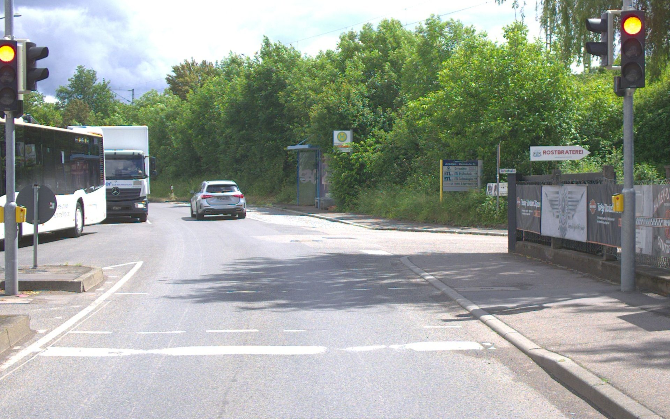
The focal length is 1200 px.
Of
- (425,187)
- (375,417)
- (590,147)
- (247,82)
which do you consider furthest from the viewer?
(247,82)

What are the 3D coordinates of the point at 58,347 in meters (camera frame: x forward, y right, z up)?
(10.76, -2.46, -1.27)

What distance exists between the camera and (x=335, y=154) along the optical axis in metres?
51.6

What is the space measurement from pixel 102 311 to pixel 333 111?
3757 centimetres

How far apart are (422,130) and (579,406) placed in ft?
129

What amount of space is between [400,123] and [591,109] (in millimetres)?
13218

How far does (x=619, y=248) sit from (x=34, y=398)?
30.3 ft

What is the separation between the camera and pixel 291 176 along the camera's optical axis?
216 ft

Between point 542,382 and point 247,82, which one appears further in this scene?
point 247,82

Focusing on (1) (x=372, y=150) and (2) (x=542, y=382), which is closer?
(2) (x=542, y=382)

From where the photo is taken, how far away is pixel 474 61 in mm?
41180

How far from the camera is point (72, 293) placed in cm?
1516

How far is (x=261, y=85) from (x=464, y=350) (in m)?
57.1

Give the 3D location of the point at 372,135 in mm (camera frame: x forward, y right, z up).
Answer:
(50691, 1694, 2935)

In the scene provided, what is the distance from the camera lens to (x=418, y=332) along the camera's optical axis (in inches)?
459

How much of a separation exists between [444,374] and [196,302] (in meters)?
5.91

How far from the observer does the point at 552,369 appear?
359 inches

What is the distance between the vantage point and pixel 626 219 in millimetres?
15313

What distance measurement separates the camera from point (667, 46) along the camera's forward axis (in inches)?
912

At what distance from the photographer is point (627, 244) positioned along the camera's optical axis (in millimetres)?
15053

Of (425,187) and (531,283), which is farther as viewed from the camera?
(425,187)

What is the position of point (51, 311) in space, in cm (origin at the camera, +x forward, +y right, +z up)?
(1360, -320, -120)

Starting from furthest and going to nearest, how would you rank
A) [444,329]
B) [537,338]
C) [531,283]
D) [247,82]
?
[247,82] > [531,283] > [444,329] > [537,338]
